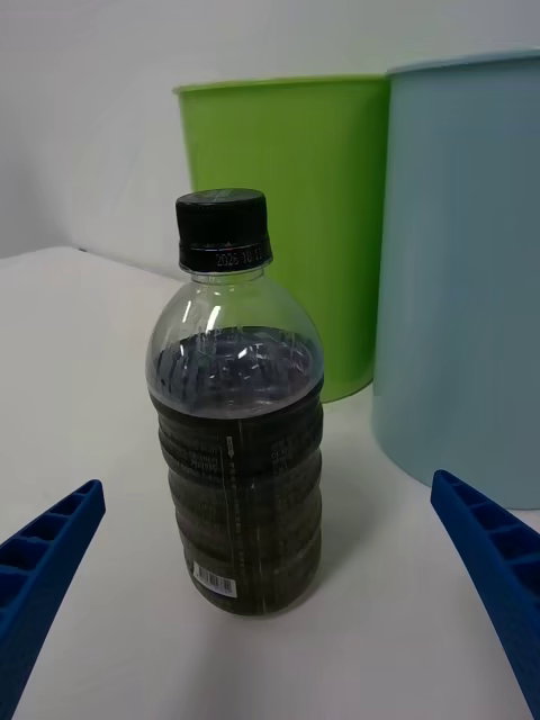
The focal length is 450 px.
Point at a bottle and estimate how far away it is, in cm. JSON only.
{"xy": [236, 415], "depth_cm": 14.5}
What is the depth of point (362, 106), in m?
0.24
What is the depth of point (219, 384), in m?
0.14
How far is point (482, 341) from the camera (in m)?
0.21
